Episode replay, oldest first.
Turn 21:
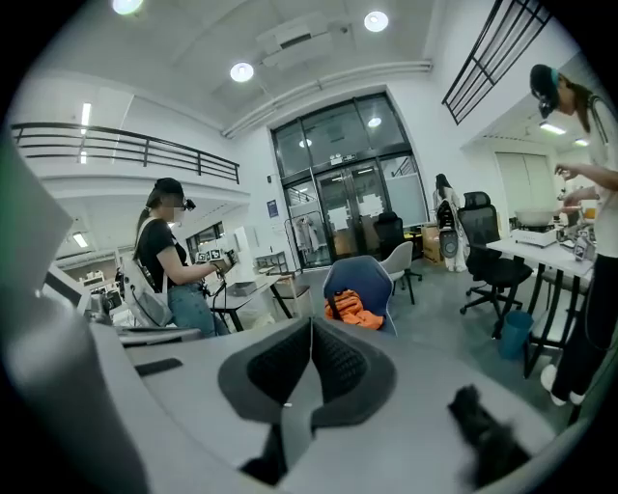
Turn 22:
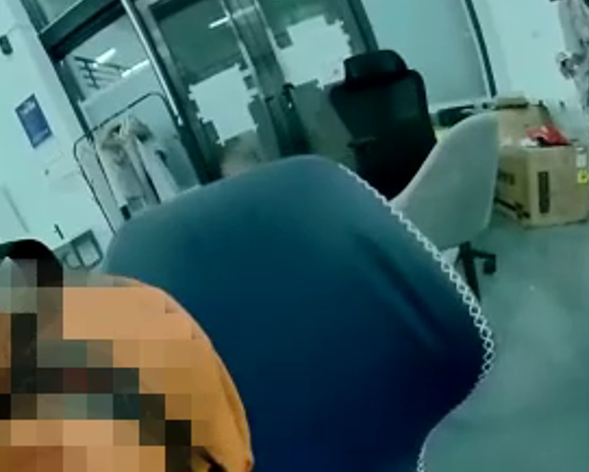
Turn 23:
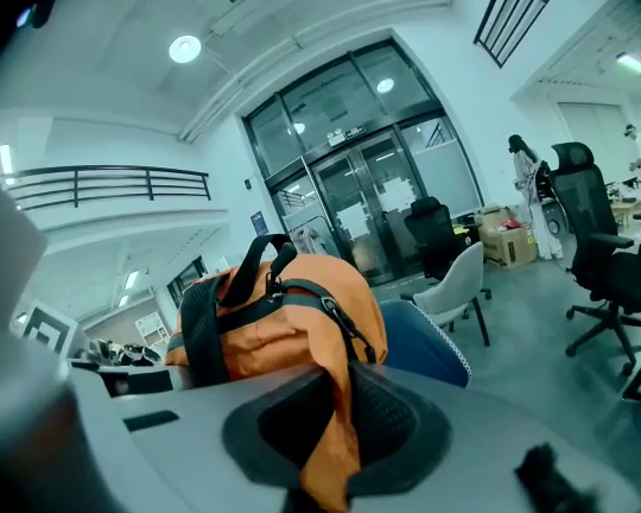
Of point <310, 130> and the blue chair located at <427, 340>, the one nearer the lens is the blue chair located at <427, 340>.
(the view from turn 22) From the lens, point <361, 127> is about 1.85 m away.
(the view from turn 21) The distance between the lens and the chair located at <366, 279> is 0.92 m.
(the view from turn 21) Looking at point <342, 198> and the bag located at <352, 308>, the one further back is point <342, 198>.
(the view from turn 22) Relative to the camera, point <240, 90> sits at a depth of 2.86 m.
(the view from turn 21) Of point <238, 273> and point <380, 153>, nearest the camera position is point <380, 153>.
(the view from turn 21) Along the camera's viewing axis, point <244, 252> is 3.80 m out.
